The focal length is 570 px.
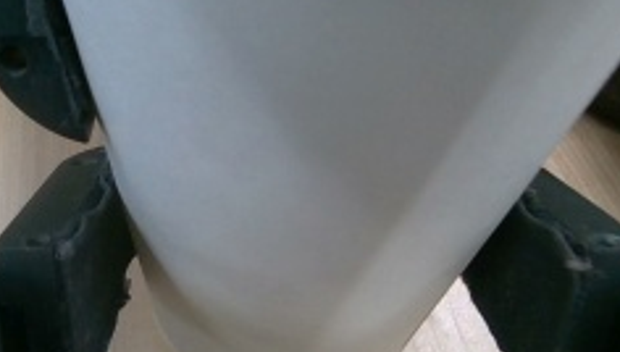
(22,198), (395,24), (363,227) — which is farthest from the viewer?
(22,198)

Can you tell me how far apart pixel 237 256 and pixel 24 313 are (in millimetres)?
27

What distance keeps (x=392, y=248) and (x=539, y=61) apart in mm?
27

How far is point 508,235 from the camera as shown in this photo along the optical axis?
0.285 ft

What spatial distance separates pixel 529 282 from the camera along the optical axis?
0.270ft

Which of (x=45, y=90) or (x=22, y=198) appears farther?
(x=22, y=198)

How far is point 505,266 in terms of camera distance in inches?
3.46

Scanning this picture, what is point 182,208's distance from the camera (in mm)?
65

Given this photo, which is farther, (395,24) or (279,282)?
(279,282)

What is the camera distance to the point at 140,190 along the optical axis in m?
0.07

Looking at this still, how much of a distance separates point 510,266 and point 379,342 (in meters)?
0.02

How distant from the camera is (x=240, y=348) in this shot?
0.09 metres

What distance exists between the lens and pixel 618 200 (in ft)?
0.61

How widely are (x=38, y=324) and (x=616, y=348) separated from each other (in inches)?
2.83

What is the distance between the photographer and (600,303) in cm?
7.4

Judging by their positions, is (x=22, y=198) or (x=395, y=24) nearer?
(x=395, y=24)

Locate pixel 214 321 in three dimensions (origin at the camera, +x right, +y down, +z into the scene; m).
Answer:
(-0.014, 0.021, 0.084)

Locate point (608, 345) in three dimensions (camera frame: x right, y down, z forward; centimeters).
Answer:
(3.7, 2.1, 7.7)

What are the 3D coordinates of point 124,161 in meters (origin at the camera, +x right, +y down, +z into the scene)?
(-0.023, -0.002, 0.068)

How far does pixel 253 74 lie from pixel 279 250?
0.085 ft

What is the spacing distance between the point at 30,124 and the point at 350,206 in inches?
7.05

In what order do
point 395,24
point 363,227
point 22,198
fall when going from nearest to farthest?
point 395,24 → point 363,227 → point 22,198

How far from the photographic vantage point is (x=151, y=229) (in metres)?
0.07
